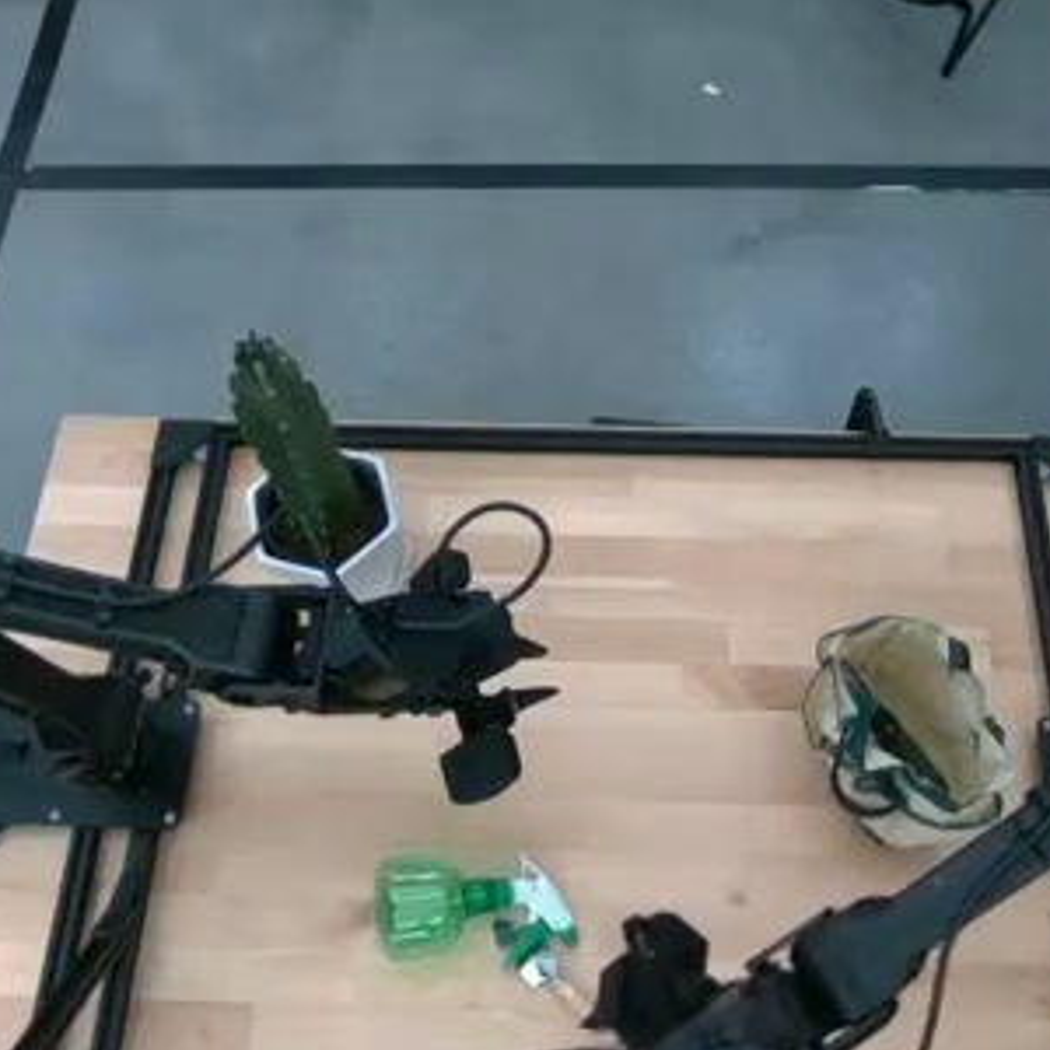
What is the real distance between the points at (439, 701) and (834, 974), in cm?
33.4
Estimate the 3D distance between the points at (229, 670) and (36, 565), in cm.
13.3
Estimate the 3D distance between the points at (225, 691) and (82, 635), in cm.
9.4
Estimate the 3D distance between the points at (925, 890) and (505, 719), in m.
0.320
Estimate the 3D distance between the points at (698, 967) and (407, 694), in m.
0.314
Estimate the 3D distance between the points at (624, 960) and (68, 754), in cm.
48.3
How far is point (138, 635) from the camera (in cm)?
70.8
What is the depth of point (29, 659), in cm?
84.1
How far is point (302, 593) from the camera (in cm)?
75.3
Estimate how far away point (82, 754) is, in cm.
90.2
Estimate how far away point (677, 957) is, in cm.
85.4
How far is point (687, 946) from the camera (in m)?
0.869
